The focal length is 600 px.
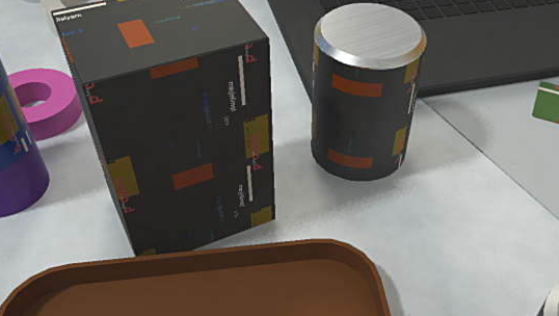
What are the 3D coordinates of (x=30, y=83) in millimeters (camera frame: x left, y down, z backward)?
(198, -59, -506)

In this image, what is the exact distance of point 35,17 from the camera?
61.0 cm

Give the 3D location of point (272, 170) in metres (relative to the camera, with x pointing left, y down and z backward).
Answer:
(0.004, 0.008, -0.387)

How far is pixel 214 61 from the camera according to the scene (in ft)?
1.030

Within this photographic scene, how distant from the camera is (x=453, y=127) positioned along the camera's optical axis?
1.603 ft

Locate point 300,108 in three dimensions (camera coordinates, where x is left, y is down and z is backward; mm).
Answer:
(-18, -41, -509)

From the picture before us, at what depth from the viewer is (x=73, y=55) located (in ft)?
1.008

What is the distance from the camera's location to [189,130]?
336 millimetres

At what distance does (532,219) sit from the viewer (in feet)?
1.368

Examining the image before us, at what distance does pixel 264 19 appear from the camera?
608 millimetres

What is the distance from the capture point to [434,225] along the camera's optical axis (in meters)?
0.415

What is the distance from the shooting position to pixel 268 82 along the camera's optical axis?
13.32 inches
